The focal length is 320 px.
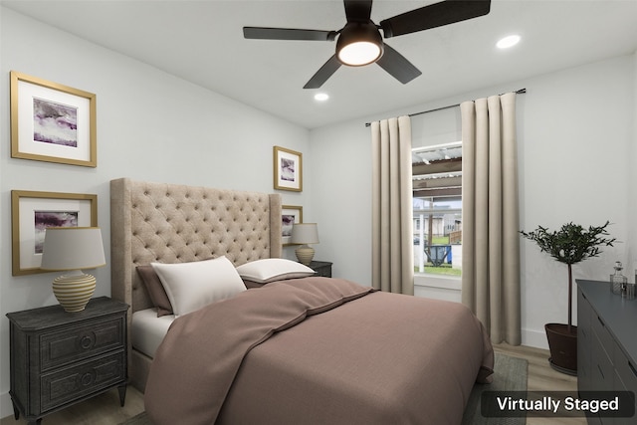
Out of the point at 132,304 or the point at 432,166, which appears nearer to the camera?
the point at 132,304

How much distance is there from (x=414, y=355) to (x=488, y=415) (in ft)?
3.34

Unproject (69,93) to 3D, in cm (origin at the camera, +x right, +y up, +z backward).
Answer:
(-180, 86, -233)

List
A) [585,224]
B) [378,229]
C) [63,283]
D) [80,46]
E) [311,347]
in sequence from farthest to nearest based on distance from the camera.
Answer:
[378,229] → [585,224] → [80,46] → [63,283] → [311,347]

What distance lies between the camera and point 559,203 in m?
3.03

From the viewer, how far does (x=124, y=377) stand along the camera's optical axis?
7.09 ft

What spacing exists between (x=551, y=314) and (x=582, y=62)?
2.32 m

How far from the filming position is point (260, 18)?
2203 millimetres

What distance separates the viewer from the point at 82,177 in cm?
241

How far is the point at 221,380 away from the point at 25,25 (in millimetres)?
2615

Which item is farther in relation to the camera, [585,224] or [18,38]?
[585,224]

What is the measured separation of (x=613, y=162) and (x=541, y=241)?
3.05 feet

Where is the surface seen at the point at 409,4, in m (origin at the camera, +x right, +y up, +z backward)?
(0.58, 1.34, -2.07)

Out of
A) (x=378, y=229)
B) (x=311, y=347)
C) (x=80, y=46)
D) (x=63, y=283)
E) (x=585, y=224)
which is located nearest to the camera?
(x=311, y=347)

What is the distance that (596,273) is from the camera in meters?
2.86

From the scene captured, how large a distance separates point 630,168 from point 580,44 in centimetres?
113

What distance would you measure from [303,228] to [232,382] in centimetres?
258

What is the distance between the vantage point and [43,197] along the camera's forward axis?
2.20 meters

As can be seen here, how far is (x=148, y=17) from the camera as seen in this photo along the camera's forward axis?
2.19 m

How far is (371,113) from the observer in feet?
13.6

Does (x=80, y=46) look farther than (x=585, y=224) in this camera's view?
No

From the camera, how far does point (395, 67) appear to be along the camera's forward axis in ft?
7.18

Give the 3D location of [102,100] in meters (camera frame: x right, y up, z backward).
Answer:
(-1.70, 0.88, -2.53)
